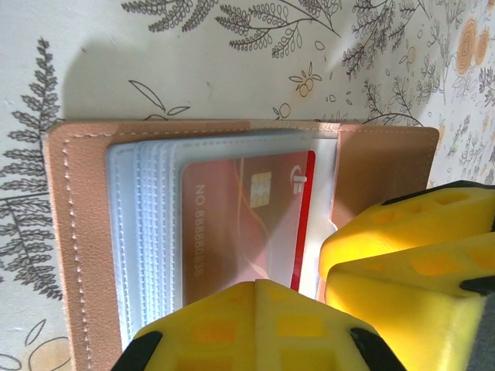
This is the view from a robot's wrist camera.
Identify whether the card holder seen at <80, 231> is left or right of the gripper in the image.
left
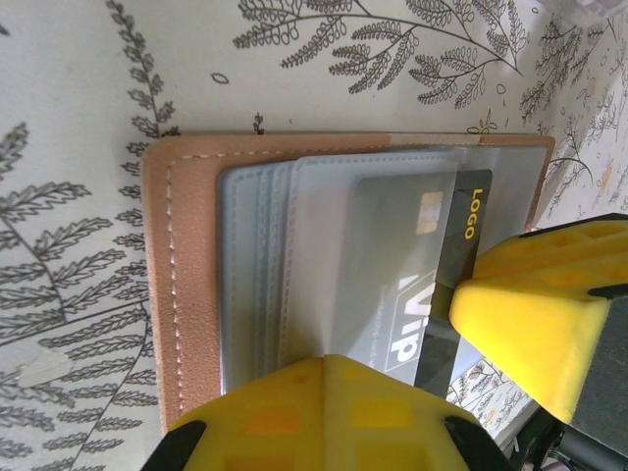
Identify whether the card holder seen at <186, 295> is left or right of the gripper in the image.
left
